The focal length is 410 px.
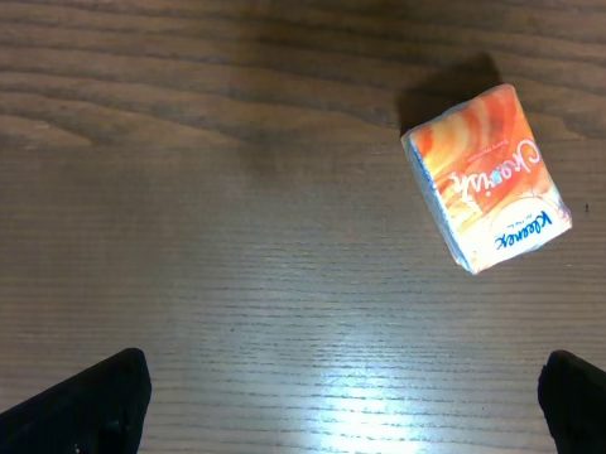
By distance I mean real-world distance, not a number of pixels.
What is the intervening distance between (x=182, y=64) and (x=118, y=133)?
0.154 feet

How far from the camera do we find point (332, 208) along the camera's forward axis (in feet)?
0.69

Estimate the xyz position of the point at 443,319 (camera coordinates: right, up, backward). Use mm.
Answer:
(76, -50, -215)

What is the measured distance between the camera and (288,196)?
0.696 feet

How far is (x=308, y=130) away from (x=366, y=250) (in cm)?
6.8

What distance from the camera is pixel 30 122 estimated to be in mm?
217

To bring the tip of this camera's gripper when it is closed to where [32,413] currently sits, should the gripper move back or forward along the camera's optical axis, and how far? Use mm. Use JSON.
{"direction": "back", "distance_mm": 26}

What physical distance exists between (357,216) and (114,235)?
0.415 ft

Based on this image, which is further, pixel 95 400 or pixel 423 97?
pixel 423 97

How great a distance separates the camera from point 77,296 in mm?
229

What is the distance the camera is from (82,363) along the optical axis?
0.23 metres

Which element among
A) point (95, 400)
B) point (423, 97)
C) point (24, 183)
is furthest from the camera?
point (24, 183)

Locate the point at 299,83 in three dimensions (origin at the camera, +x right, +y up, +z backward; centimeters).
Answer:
(-0.1, 7.1, -20.4)

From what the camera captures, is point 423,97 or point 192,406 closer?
point 423,97

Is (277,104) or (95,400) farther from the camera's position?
(277,104)

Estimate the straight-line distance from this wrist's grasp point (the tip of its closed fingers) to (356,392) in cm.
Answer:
14.3

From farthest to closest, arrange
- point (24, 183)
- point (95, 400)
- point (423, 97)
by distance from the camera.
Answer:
1. point (24, 183)
2. point (423, 97)
3. point (95, 400)

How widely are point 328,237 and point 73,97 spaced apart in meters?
0.14

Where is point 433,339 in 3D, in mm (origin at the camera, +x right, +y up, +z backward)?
(71, -61, -216)

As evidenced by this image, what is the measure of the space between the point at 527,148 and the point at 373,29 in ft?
0.30

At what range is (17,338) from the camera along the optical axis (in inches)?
9.23

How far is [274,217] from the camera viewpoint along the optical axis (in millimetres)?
214

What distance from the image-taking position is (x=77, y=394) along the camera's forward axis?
0.249 ft

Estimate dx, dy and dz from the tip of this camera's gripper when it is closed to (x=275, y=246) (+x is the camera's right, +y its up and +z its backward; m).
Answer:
(-0.022, 0.024, -0.122)

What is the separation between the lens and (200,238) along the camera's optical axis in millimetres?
219

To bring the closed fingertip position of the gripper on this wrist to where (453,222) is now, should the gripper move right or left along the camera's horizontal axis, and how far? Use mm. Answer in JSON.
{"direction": "right", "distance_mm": 60}

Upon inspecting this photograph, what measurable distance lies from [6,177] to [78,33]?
8.1cm
